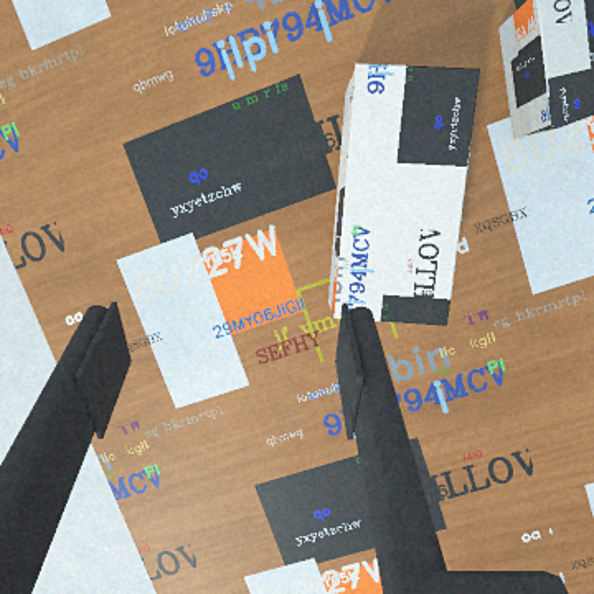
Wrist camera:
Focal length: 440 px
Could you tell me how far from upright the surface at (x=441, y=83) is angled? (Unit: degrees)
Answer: Roughly 90°.
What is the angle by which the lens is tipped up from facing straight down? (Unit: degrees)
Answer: Roughly 9°.
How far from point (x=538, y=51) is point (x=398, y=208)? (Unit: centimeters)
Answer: Roughly 9.2 centimeters.
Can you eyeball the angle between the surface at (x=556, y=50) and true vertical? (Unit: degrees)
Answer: Roughly 90°.
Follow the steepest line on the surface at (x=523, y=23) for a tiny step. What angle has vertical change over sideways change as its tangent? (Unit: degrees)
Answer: Roughly 90°.
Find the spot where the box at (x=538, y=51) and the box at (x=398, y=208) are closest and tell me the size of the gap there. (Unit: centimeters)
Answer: Roughly 3.0 centimeters.
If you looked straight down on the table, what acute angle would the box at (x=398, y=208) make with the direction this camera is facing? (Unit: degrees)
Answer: Roughly 2°.
